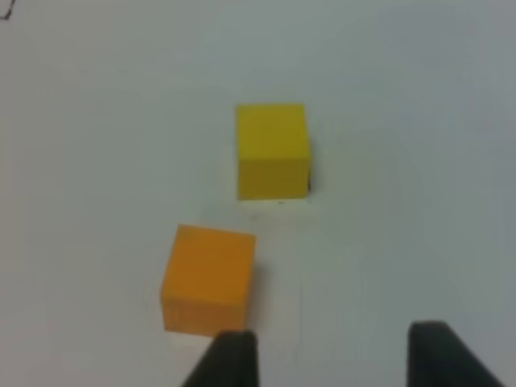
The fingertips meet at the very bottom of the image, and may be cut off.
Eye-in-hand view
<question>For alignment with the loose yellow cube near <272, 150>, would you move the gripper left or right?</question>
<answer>Confirmed: left.</answer>
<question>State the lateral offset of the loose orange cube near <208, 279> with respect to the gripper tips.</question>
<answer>Approximately 5 centimetres to the left.</answer>
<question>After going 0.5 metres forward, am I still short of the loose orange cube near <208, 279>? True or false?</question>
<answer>false</answer>
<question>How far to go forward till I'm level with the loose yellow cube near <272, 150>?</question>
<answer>Something like 28 centimetres.</answer>
